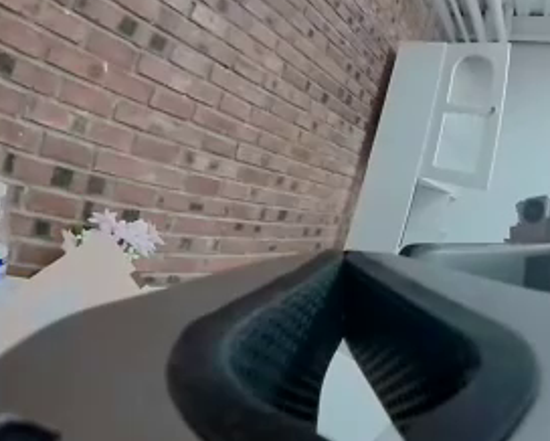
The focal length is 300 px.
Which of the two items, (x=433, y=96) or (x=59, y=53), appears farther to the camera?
(x=433, y=96)

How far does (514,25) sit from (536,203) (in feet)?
8.913

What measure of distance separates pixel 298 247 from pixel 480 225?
146.5 cm

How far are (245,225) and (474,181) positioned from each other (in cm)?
85.5

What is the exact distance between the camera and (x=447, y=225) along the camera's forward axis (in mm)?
2024

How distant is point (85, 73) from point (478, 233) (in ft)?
7.564

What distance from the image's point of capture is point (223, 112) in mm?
826

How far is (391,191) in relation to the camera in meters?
1.275

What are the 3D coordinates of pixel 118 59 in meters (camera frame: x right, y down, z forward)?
(-0.360, -0.320, 0.591)

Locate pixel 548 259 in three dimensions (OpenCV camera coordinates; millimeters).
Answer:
(141, 33, 130)

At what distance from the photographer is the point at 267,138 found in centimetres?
97.6

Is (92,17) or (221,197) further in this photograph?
(221,197)

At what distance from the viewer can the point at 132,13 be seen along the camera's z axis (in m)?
0.559

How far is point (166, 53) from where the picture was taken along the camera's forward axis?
65.4 centimetres

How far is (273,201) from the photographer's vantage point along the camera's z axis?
1103mm

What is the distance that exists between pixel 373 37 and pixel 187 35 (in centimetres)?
93.1

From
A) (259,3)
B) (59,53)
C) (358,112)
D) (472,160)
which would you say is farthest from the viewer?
(358,112)

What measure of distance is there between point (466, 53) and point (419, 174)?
593 mm

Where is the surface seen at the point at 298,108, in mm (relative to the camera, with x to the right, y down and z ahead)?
(73, -385, 1017)

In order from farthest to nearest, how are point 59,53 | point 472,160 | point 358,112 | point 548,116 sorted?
point 548,116 → point 358,112 → point 472,160 → point 59,53

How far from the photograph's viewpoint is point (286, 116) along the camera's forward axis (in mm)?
990

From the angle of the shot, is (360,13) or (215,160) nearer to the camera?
(215,160)

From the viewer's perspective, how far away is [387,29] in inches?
48.29
